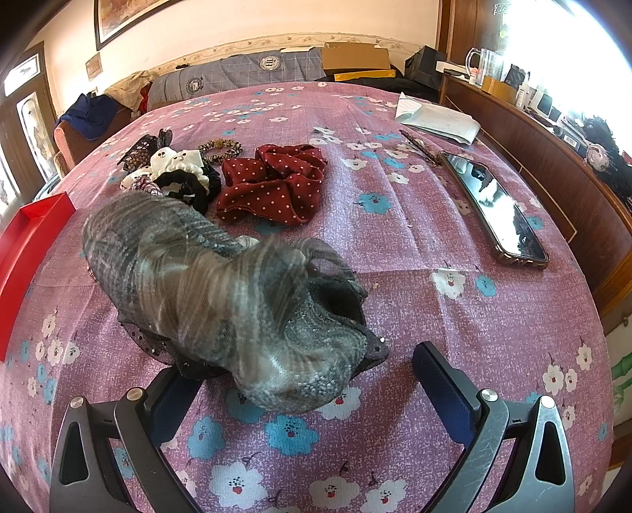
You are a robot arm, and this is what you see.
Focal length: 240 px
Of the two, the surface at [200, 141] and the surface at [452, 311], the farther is the surface at [200, 141].
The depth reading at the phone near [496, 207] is 17.4 centimeters.
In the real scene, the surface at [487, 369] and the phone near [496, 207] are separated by 15.5 centimeters, point to point.
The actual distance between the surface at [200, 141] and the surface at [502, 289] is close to 37.6 centimeters.
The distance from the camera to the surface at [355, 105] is 35.6 centimeters.
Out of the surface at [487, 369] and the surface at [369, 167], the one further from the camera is the surface at [369, 167].
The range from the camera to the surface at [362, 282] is 13.6 centimeters.
